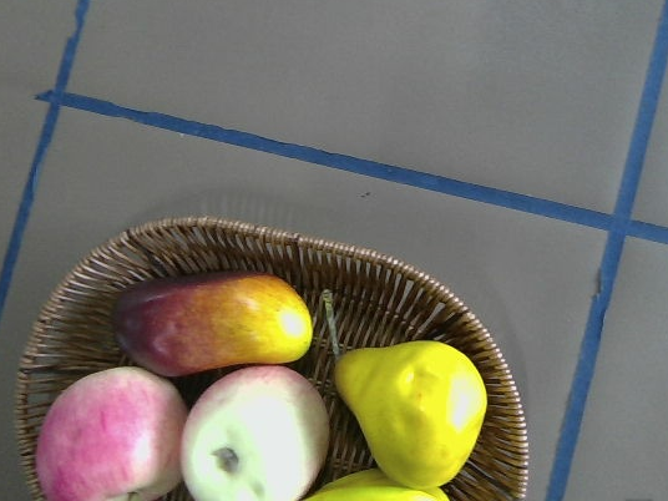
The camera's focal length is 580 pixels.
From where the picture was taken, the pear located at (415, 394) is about 28.6 cm away.
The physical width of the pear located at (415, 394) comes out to 6.8 cm.
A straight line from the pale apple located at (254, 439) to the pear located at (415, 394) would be 8.7 cm long.
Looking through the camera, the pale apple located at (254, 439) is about 29.6 cm away.
